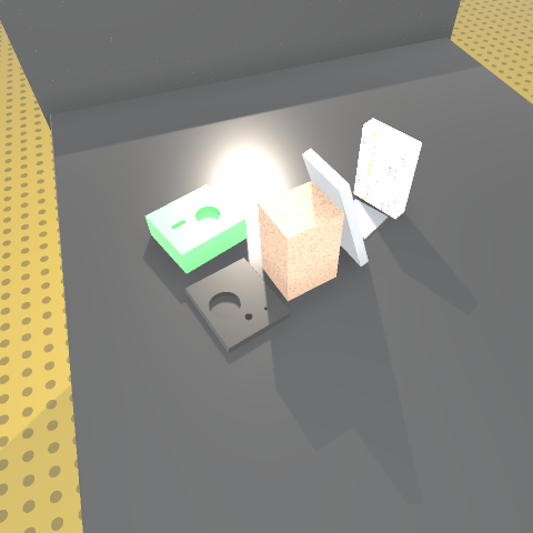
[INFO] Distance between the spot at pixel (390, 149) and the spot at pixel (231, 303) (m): 0.28 meters
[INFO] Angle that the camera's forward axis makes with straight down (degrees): 40°
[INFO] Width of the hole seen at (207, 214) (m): 0.03 meters
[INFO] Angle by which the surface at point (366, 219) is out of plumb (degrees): 90°
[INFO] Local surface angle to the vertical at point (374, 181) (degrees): 0°
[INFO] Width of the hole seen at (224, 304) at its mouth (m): 0.04 meters
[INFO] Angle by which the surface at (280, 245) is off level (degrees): 90°
